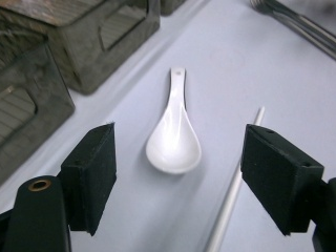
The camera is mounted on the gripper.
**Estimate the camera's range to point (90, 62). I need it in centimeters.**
21.0 centimeters

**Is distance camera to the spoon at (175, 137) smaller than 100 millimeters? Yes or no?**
No

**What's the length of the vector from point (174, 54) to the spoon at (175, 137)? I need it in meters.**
0.122 meters

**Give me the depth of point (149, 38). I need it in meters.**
0.293 meters

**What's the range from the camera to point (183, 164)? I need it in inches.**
6.9 inches

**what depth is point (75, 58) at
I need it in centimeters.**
19.3 centimeters

